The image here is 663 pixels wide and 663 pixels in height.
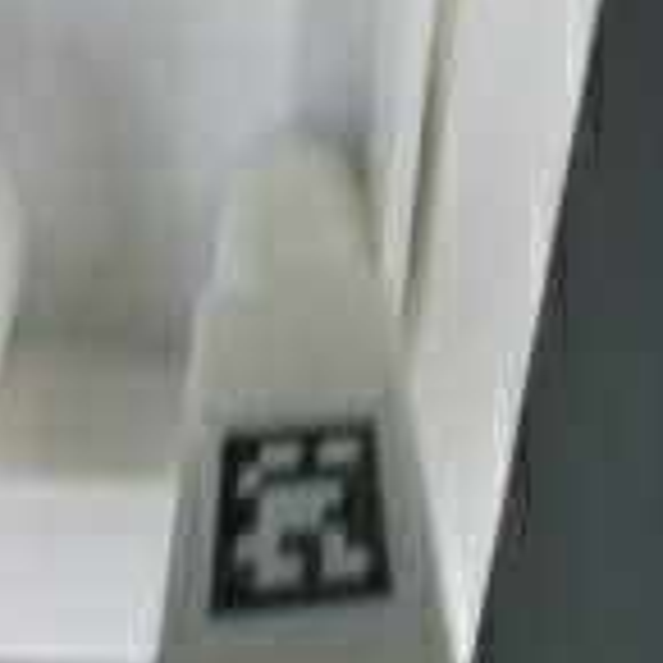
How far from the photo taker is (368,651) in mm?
75

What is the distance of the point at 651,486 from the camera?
0.573ft

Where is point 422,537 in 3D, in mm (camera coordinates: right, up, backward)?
(11, -14, -84)

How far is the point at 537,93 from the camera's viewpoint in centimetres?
11.1

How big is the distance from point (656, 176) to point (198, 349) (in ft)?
0.327

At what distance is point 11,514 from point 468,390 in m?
0.082

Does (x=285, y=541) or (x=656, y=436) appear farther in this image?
(x=656, y=436)

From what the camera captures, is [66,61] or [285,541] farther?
[66,61]

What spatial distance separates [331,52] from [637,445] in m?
0.092

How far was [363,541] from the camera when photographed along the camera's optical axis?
0.083 m

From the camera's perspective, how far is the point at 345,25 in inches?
5.32

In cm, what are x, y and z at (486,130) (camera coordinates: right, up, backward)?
(2.4, 1.8, -11.3)

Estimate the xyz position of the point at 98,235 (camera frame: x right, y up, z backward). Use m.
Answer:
(-0.046, 0.011, -0.144)

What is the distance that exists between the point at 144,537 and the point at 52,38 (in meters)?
0.053

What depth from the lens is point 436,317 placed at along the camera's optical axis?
0.404 feet

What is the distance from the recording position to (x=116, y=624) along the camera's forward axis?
13.8cm

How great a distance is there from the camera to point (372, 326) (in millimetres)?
107

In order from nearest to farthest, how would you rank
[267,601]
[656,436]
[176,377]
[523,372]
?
[267,601]
[523,372]
[176,377]
[656,436]

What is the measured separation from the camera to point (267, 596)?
79mm

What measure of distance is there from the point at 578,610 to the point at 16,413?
0.446 feet

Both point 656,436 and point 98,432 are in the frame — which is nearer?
point 98,432

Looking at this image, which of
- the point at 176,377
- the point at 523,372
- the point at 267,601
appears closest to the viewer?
the point at 267,601

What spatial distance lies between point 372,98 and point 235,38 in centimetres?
2.6
